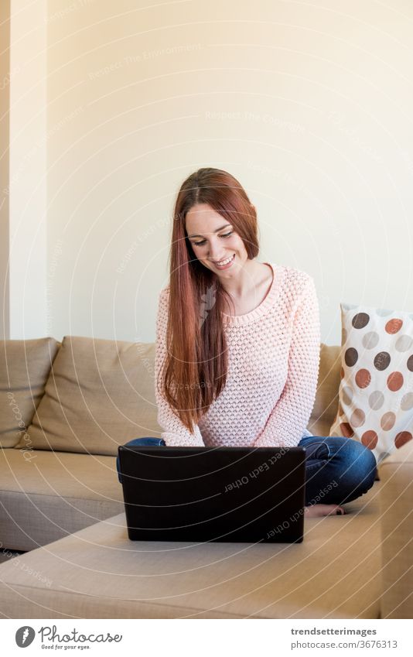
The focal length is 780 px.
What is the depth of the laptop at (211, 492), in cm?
148.0
